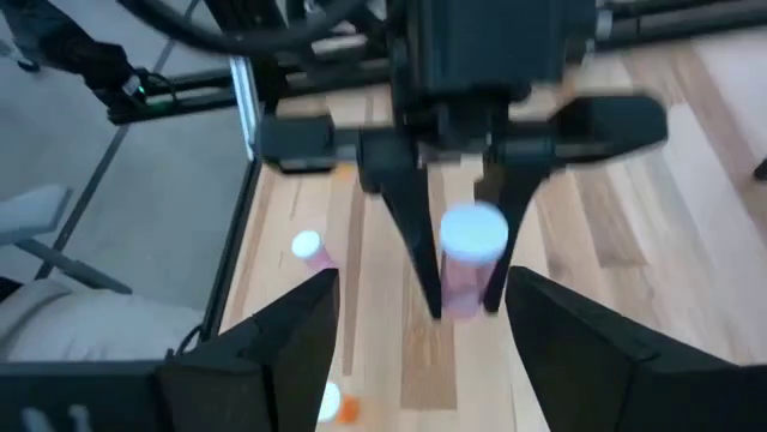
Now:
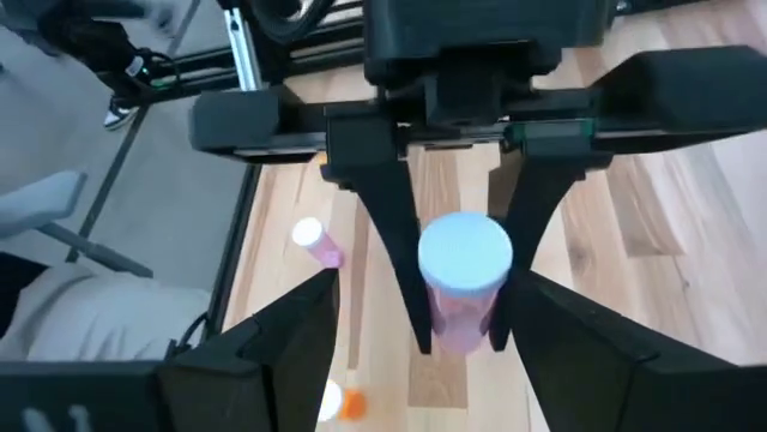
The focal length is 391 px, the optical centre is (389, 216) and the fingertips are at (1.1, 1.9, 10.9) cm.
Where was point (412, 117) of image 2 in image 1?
[421, 136]
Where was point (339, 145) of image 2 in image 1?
[370, 158]
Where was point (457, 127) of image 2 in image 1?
[461, 144]
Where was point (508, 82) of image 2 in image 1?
[495, 112]
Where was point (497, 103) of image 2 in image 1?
[490, 127]
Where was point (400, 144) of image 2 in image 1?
[416, 157]
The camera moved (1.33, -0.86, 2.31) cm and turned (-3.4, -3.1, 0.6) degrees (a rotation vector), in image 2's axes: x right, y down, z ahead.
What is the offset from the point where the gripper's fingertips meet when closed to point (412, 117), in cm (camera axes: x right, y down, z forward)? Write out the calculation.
Same point in image 1: (421, 136)
Lens distortion: small
Without the rotation = (421, 136) rotated by (3.4, 3.1, -0.6) degrees = (442, 110)
Shift in x = 442 − 412 = 30 px
Pixels from centre = 442 − 389 = 53 px
Depth = (focal length × move right − pixels from centre × move ahead) / shift = (391 × 1.33 − 53 × 2.31) / 30 = (520.03 − 122.43) / 30 = 397.6 / 30 = 13.3 cm
Right of the camera = (x − centre x) × depth / focal length = (412 − 389) × 13.3 / 391 = 0.8 cm
Down from the camera = (y − centre y) × depth / focal length = (117 − 216) × 13.3 / 391 = -3.4 cm
Offset = (right, down, depth) − fingertips = (0.8, -3.4, 13.3) − (1.1, 1.9, 10.9) = (-0.3, -5.3, 2.4) cm
Would the fingertips close on that exact spot? no
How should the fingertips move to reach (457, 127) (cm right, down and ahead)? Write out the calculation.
Same point in image 1: (461, 144)
Lens distortion: small
Without the rotation = (461, 144) rotated by (3.4, 3.1, -0.6) degrees = (483, 118)
Shift in x = 483 − 457 = 26 px
Pixels from centre = 483 − 389 = 94 px
Depth = (focal length × move right − pixels from centre × move ahead) / shift = (391 × 1.33 − 94 × 2.31) / 26 = (520.03 − 217.14) / 26 = 302.89 / 26 = 11.6 cm
Right of the camera = (x − centre x) × depth / focal length = (457 − 389) × 11.6 / 391 = 2.0 cm
Down from the camera = (y − centre y) × depth / focal length = (127 − 216) × 11.6 / 391 = -2.6 cm
Offset = (right, down, depth) − fingertips = (2.0, -2.6, 11.6) − (1.1, 1.9, 10.9) = (0.9, -4.5, 0.7) cm
Would the fingertips close on that exact spot? no
